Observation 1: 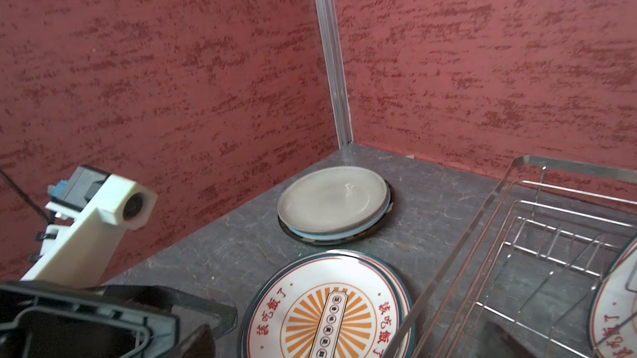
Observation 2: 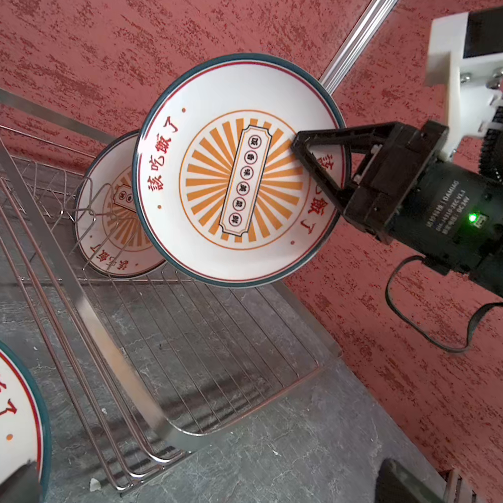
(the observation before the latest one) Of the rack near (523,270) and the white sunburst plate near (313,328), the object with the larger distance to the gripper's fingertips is the rack.
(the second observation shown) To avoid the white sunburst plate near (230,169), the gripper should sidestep left.
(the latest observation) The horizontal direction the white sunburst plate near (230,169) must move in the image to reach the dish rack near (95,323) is left.
